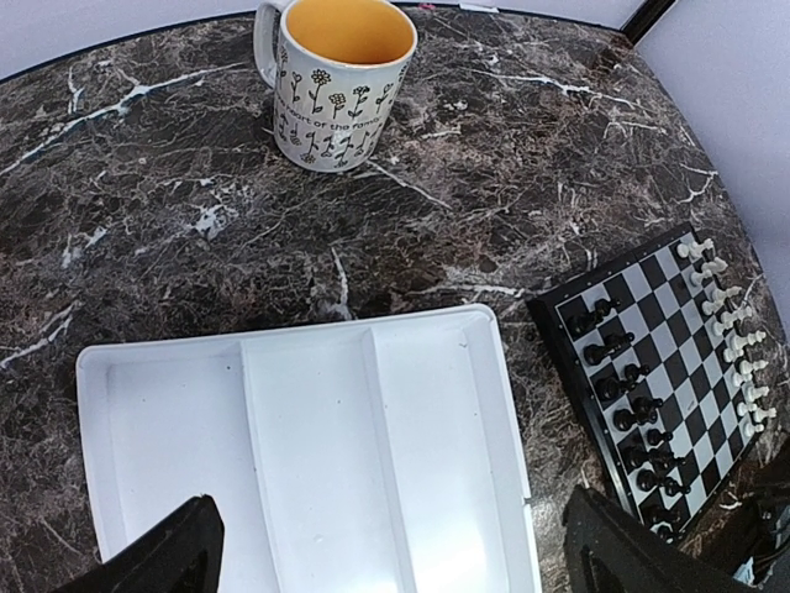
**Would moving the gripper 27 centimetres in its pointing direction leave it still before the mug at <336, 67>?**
No.

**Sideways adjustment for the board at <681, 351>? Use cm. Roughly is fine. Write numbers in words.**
Right: twenty-nine centimetres.

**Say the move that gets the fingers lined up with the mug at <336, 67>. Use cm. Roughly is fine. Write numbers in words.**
Left: three centimetres; up: twelve centimetres.

